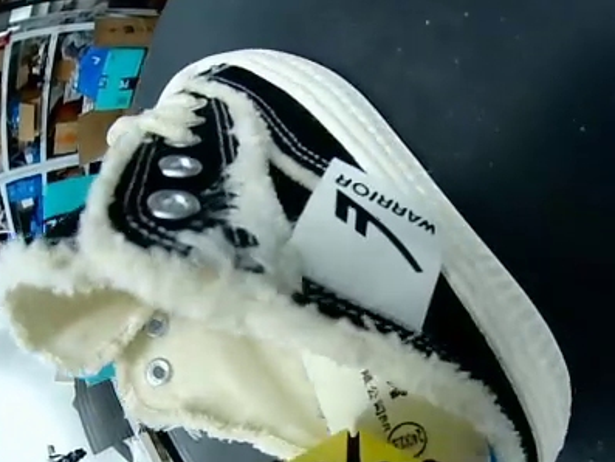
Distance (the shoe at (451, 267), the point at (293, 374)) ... 65 mm
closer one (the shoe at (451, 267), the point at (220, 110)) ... the shoe at (451, 267)
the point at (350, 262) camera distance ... 68 mm
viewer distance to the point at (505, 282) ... 84 mm
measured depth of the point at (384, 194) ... 81 mm
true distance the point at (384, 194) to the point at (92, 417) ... 3231 mm
